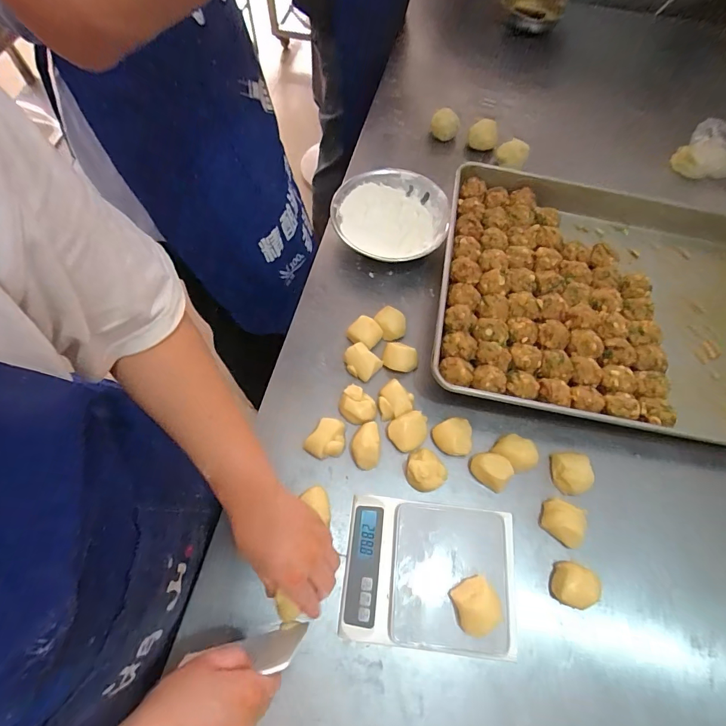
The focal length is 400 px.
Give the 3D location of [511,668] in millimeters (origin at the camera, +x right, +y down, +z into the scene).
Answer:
(158, 326, 429)

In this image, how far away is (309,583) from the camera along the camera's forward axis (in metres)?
0.412

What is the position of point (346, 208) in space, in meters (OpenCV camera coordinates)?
(-0.027, -0.253, 0.657)

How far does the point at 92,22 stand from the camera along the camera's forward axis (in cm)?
27.0

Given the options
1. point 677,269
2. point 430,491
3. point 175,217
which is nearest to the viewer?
point 430,491

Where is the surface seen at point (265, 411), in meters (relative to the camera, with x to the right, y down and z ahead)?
(-0.133, 0.066, 0.551)

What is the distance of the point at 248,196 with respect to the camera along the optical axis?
1.981 ft

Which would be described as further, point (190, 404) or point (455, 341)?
point (455, 341)

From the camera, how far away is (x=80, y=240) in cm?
24.9

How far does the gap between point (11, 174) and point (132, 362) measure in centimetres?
16.7

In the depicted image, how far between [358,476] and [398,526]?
0.083 metres

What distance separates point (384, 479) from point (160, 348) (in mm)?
314

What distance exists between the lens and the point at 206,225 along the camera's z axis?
0.603 meters

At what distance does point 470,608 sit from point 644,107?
1130mm

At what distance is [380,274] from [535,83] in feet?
2.273

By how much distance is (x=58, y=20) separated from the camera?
0.864 feet

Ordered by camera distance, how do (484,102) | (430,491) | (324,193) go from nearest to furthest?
(430,491) < (484,102) < (324,193)

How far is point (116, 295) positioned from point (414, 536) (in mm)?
386

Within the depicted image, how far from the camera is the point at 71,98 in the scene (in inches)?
18.43

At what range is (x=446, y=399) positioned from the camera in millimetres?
565

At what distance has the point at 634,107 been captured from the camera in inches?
37.09

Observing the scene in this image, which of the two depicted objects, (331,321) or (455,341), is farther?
(331,321)

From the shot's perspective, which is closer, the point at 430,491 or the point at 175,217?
the point at 430,491
